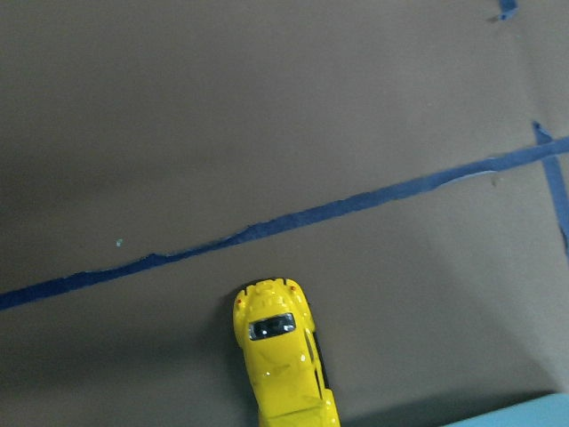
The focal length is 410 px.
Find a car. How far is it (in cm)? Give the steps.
Pixel: (273, 322)
Opposite edges: (246, 367), (318, 348)
Apparent size = √((318 − 246)² + (367 − 348)²) = 74 px
Real size ≈ 4.3 cm
Depth = focal length × real size / apparent size = 410 × 4.3 / 74 = 23.8 cm
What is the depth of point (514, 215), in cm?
25.6
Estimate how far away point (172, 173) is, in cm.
25.4
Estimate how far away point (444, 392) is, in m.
0.261
